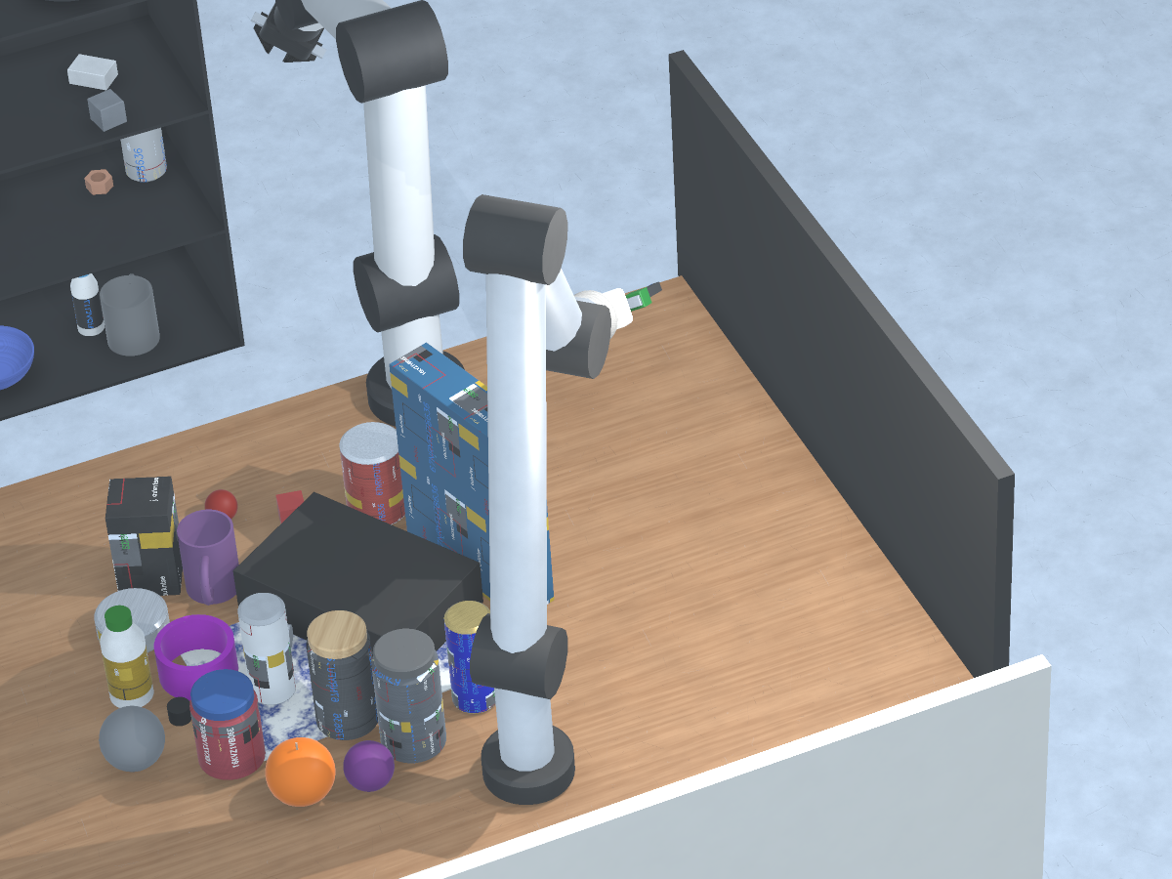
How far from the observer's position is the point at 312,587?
4.535m

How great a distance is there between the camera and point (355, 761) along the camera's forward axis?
434.7 cm

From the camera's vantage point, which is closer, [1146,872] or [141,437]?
[1146,872]

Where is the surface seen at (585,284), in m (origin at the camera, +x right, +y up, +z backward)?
(-0.001, 0.255, -6.511)

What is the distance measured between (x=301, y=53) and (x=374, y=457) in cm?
62.2

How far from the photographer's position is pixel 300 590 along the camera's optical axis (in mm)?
4532

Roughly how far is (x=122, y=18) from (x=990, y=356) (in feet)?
4.885

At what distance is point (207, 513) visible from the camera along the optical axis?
15.117ft

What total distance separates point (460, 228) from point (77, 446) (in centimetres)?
79.2

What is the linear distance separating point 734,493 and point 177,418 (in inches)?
70.77

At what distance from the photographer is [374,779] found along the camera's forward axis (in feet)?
14.262

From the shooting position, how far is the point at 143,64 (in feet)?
20.394

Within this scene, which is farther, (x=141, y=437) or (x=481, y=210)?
(x=141, y=437)

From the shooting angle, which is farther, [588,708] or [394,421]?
[394,421]

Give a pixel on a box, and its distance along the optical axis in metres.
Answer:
(357, 571), 4.550 metres

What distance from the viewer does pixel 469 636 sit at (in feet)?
14.360

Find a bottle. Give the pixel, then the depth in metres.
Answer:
[125,659], 4.444 metres

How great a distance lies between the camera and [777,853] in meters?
4.293

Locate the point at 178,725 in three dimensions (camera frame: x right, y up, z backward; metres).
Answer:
(-0.461, -0.323, -4.470)
